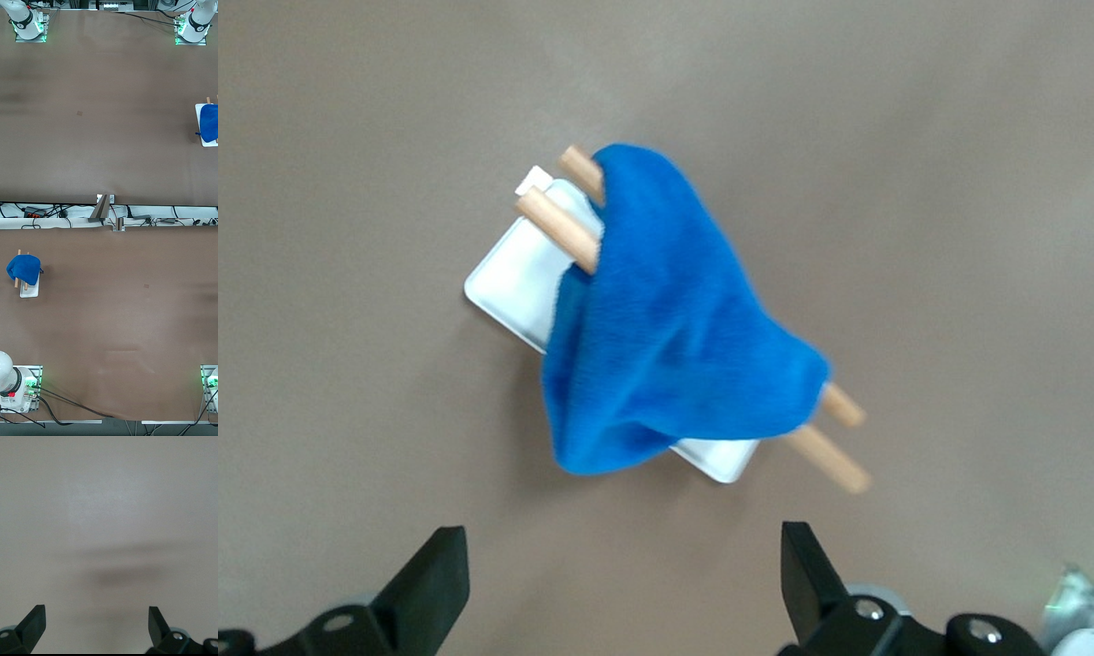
### Looking at the image, is the rack at (512, 281) situated on the gripper's left or right?
left

### Need the vertical delta between the gripper's pointing axis and the rack at (512, 281) in end-effector coordinates. Report lengths in cm. Use signs: + is down.
-8.1

### How far should the end effector advance along its axis to be level with the rack at (512, 281) in cm?
19.8

